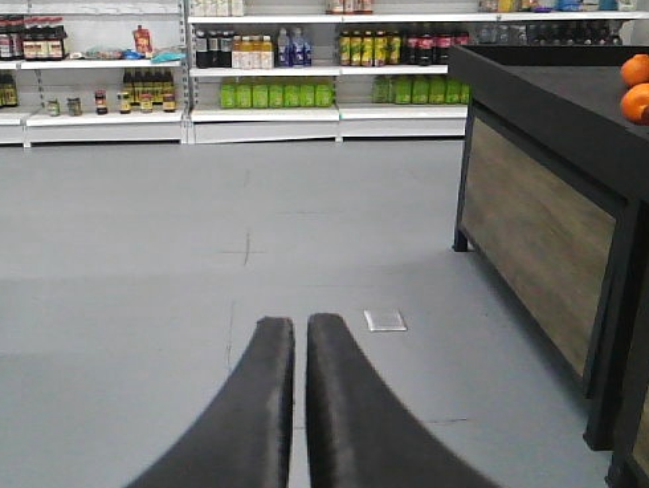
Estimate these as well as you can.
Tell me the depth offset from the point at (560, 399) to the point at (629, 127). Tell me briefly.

Around -1.6 feet, I think.

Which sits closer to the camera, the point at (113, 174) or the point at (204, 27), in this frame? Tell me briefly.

The point at (113, 174) is closer to the camera.

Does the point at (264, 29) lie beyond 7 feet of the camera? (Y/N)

Y

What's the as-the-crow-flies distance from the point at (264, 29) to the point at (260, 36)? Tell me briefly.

Somewhere around 0.3 feet.

